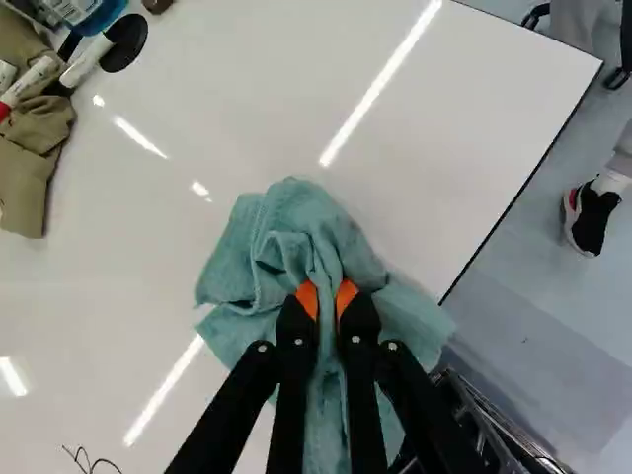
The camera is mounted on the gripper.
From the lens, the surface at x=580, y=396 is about 767mm away.
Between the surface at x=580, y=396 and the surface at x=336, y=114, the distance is 1204mm.
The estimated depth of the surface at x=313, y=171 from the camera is 229mm.
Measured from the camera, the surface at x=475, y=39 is 205mm away.
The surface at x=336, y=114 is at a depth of 229mm.
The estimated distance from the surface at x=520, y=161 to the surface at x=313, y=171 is 175mm.
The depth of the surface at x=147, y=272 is 263mm.
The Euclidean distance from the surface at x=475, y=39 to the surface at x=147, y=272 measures 401mm.
